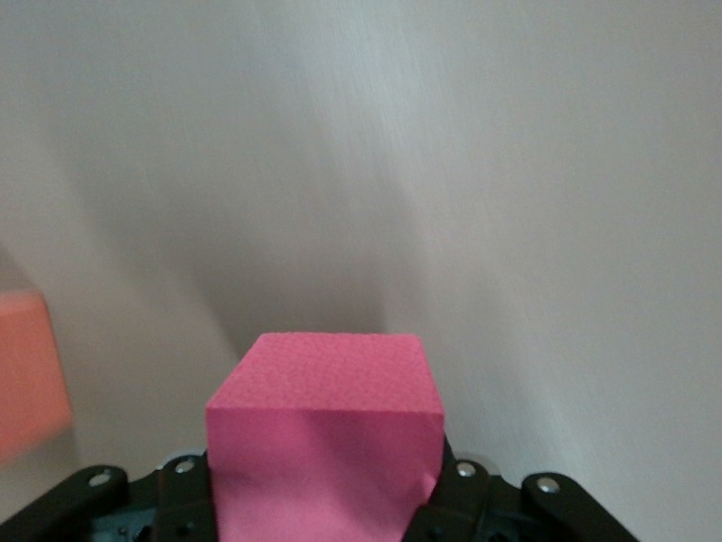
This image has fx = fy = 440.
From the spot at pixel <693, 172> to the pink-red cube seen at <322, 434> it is 18.6 cm.
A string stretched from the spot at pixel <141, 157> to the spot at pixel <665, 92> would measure 22.8 cm.
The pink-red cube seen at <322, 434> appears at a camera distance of 10.8 cm.
